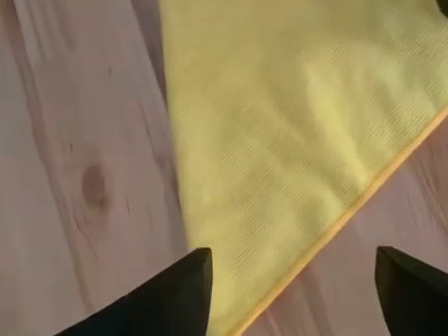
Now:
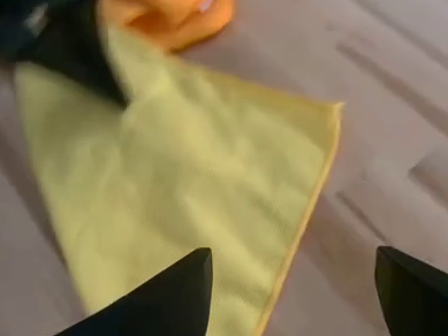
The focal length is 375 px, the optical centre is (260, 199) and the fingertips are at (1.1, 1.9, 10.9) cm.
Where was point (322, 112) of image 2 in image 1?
out of view
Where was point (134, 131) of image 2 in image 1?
out of view
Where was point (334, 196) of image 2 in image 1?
out of view
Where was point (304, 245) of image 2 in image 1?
[414, 158]
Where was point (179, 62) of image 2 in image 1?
out of view
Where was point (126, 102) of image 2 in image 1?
out of view
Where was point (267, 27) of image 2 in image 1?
out of view
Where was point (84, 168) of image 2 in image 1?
[209, 2]
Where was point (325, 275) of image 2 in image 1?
[424, 196]
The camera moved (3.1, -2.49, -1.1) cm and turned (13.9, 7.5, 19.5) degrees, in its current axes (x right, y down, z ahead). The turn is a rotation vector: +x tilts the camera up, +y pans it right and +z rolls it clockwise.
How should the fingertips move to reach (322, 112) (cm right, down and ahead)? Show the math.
Same point in image 1: out of view, so can't triangulate
Depth by eye ≈ 28.2 cm
Right of the camera = (x - centre x) · depth / focal length = (322 - 260) · 28.2 / 375 = 4.7 cm
Down from the camera = (y - centre y) · depth / focal length = (112 - 199) · 28.2 / 375 = -6.5 cm
Offset = (right, down, depth) - fingertips = (4.7, -6.5, 28.2) - (1.1, 1.9, 10.9) = (3.6, -8.4, 17.3) cm
Is that point where the fingertips would close? no
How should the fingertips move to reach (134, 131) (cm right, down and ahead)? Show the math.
Same point in image 1: out of view, so can't triangulate
Depth by eye ≈ 28.9 cm
Right of the camera = (x - centre x) · depth / focal length = (134 - 260) · 28.9 / 375 = -9.7 cm
Down from the camera = (y - centre y) · depth / focal length = (131 - 199) · 28.9 / 375 = -5.2 cm
Offset = (right, down, depth) - fingertips = (-9.7, -5.2, 28.9) - (1.1, 1.9, 10.9) = (-10.8, -7.1, 18.0) cm
Is that point where the fingertips would close? no
